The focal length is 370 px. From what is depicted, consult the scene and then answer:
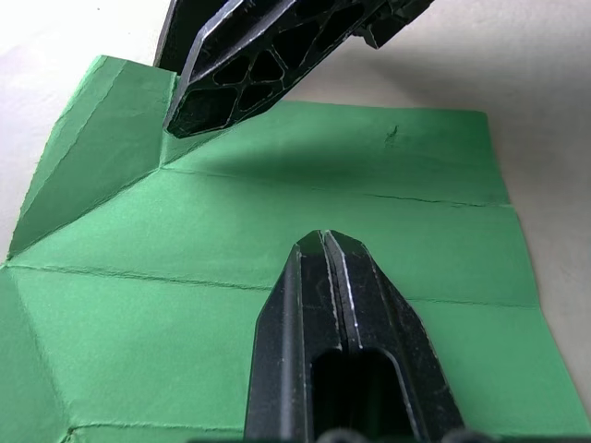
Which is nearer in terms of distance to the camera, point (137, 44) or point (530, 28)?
point (137, 44)

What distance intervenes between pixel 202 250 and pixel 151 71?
0.070 metres

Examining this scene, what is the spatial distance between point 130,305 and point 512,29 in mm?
200

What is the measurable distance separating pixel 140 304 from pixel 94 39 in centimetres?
11.7

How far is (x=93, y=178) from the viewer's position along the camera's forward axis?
4.34 inches

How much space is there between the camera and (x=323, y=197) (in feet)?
0.371

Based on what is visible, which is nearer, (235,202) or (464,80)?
(235,202)

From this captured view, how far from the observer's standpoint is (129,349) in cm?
8.4

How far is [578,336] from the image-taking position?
9.1 cm

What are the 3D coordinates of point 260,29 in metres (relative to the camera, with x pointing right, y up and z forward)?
(-0.009, 0.048, 0.091)

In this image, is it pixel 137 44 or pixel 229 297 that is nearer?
pixel 229 297

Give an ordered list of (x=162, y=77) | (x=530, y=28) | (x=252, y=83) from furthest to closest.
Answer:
(x=530, y=28) > (x=162, y=77) > (x=252, y=83)

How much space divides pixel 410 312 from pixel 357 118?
0.277 feet

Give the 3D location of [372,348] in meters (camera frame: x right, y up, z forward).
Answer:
(0.012, -0.020, 0.057)

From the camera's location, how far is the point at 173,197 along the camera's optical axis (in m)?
0.111

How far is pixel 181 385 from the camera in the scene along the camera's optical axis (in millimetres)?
80

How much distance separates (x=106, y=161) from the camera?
0.114 meters

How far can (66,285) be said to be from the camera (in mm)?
92

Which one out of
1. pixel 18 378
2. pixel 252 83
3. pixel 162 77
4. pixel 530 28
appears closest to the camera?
pixel 18 378

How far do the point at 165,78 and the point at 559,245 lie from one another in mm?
137

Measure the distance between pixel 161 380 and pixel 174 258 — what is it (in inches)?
1.25

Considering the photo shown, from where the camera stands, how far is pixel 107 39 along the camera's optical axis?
0.146m

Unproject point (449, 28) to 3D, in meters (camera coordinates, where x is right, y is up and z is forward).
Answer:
(0.071, 0.089, 0.168)
